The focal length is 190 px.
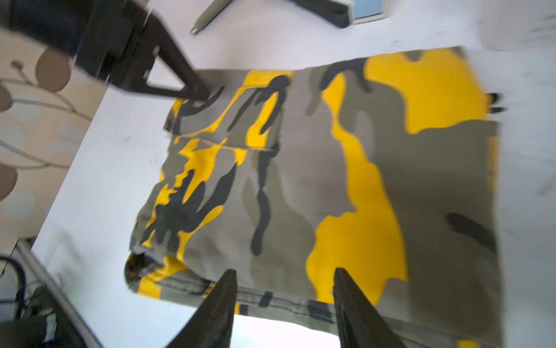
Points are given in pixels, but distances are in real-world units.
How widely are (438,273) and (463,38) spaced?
0.730ft

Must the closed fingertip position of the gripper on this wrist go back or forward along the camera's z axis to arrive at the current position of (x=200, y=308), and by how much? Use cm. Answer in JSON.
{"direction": "back", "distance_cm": 2.3}

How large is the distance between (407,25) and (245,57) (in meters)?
0.23

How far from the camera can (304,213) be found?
17.9 centimetres

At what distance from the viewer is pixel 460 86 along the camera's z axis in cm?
16.2

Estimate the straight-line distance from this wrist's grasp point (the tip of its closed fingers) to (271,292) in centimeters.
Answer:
10.2

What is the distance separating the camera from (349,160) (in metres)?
0.18

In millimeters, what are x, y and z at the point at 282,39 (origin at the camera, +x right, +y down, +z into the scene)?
(-2, -192, 308)

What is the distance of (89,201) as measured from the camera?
0.41 metres

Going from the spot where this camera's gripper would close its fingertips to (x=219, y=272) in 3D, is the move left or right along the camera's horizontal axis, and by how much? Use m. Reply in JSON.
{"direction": "left", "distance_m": 0.062}

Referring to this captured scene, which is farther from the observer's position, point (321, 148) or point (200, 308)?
point (321, 148)

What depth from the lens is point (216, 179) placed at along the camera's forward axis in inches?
8.89

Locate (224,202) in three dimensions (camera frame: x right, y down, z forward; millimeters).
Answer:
(-63, 34, 212)

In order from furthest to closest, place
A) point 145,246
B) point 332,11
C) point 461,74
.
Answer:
point 332,11 → point 145,246 → point 461,74

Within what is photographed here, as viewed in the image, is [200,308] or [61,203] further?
[61,203]

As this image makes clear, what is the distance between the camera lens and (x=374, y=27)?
0.25 metres

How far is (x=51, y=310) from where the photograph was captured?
0.35 meters

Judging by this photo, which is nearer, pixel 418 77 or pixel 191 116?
pixel 418 77

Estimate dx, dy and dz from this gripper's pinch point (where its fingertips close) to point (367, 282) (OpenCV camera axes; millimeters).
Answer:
(67, 32, 58)

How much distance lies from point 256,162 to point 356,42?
7.75 inches

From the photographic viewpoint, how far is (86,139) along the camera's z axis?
0.49 m

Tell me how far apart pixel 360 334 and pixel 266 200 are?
0.14m

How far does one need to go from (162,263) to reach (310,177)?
185 mm

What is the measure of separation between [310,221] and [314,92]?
0.13 m

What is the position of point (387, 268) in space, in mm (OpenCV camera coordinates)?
(80, 72, 151)

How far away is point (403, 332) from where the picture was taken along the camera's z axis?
141mm

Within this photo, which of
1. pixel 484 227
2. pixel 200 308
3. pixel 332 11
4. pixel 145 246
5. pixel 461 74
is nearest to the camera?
pixel 200 308
